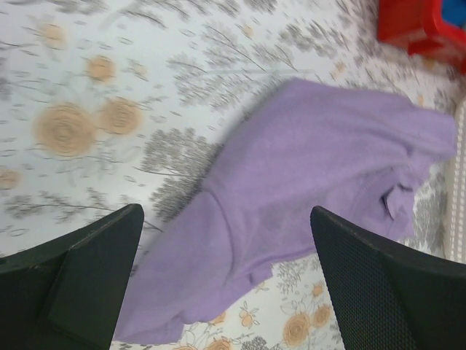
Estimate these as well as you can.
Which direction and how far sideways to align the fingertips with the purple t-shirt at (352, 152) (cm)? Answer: 12.6 right
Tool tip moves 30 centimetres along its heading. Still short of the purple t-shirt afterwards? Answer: nope
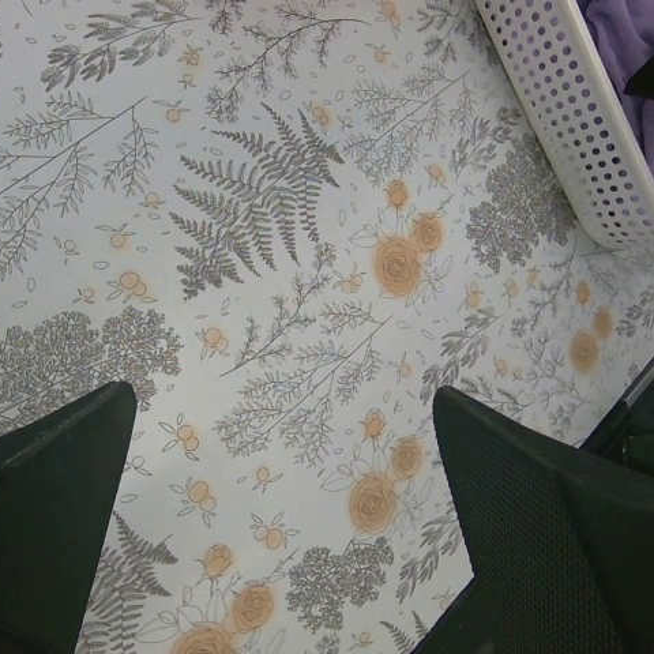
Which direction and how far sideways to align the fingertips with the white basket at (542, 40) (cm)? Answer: 19.7 right
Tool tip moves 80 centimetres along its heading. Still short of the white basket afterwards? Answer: nope
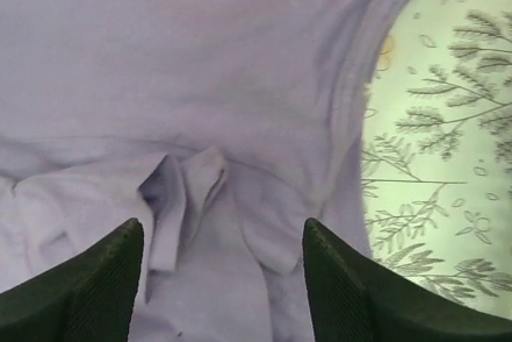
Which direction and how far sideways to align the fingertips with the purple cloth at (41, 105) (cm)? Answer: 11.1 left
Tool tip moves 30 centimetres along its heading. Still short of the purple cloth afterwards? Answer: nope
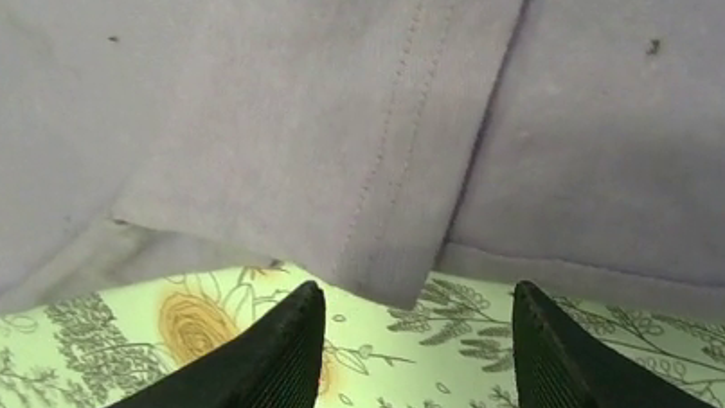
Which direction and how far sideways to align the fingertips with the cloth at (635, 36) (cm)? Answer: 4.2 right
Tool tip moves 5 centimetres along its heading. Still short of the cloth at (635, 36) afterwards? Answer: nope
